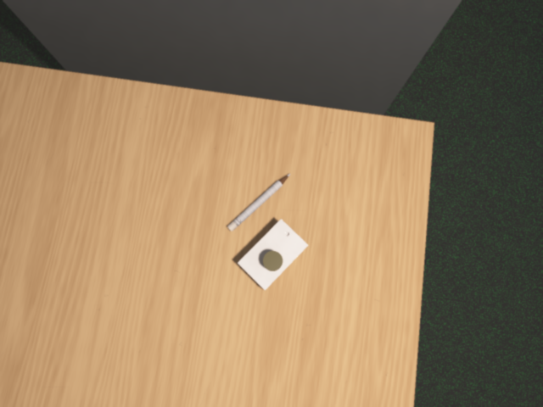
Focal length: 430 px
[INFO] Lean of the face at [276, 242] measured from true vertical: 90 deg
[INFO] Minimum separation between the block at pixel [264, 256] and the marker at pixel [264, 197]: 5 cm
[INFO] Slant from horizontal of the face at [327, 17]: 90 deg
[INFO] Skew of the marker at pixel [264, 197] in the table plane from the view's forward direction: 42 deg
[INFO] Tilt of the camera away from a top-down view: 11 deg
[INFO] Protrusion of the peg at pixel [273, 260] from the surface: 3 cm
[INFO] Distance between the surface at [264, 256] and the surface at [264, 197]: 12 cm
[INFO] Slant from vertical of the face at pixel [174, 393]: 90 deg
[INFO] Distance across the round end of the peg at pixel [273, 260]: 3 cm
